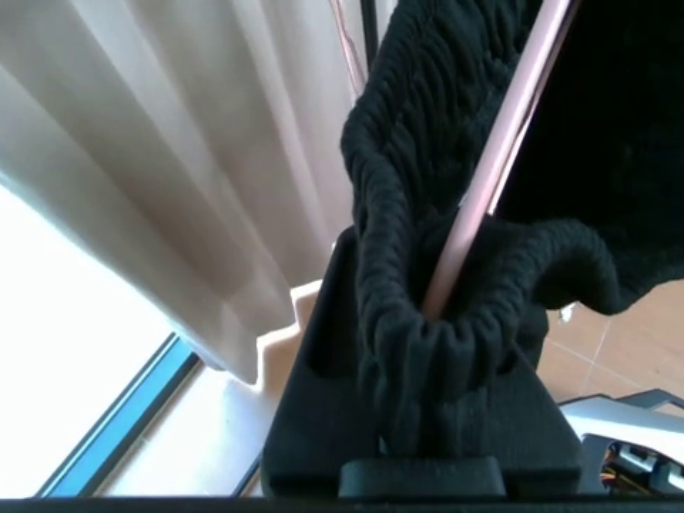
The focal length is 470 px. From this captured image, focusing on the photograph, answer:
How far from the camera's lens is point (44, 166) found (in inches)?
23.04

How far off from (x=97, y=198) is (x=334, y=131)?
0.508 meters

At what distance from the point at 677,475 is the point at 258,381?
1.010 meters

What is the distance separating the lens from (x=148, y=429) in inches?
51.30

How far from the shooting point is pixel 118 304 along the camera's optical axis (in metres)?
1.169

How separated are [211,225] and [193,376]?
0.657 meters

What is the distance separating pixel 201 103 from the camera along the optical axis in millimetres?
727

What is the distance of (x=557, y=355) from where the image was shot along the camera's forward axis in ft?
4.060

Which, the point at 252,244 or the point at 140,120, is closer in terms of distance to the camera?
the point at 140,120

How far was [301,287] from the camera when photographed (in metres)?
1.320

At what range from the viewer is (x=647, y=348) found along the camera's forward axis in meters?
1.207

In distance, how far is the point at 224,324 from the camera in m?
1.099

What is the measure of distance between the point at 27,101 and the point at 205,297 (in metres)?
0.533

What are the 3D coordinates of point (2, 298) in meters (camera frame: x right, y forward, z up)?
(-0.668, 0.924, -0.083)

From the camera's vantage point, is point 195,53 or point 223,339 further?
point 223,339

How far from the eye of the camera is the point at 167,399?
1.331 meters

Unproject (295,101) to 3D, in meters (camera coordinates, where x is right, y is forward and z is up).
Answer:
(-0.088, 0.888, 0.296)

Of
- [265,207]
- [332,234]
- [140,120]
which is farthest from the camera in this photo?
[332,234]

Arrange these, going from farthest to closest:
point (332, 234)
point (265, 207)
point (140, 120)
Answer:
point (332, 234)
point (265, 207)
point (140, 120)

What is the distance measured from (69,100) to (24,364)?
0.716 m

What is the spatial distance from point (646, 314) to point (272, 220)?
1056 mm

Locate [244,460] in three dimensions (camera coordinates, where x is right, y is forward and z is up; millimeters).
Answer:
(-254, 1212, -536)
